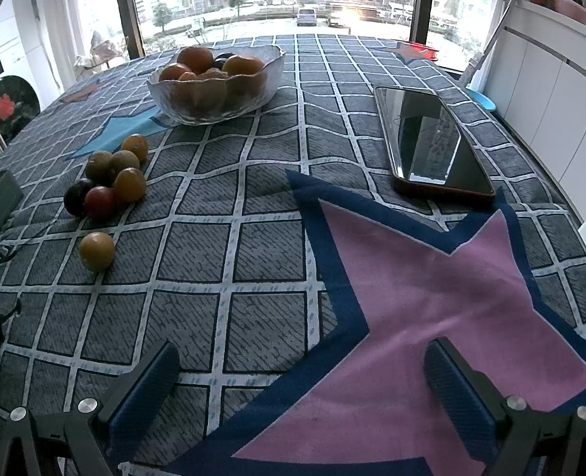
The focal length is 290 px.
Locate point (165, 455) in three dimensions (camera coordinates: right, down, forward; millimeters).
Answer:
(-50, 82, 80)

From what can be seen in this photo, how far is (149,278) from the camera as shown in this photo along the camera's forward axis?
0.439 feet

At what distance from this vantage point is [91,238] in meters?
0.129

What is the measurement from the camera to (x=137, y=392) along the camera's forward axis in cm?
7.1

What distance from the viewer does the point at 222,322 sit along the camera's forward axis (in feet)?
0.389

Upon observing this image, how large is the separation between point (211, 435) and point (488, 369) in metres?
0.117

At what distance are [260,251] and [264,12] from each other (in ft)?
7.965

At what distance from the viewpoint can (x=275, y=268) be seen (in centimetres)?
13.5

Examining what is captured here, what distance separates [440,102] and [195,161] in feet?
0.770

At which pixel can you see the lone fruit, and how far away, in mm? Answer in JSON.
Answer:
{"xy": [97, 250], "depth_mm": 129}

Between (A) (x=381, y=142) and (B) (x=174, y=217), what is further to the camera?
(A) (x=381, y=142)

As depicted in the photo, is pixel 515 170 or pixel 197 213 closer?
pixel 197 213

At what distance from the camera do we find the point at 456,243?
136 mm

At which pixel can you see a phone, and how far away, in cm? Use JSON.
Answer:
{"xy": [430, 144], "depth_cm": 19.2}

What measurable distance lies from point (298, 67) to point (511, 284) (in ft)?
1.118

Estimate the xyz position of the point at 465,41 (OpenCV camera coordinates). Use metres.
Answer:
(1.094, -1.310, 1.319)

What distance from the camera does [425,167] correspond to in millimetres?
173

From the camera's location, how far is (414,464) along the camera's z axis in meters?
0.076
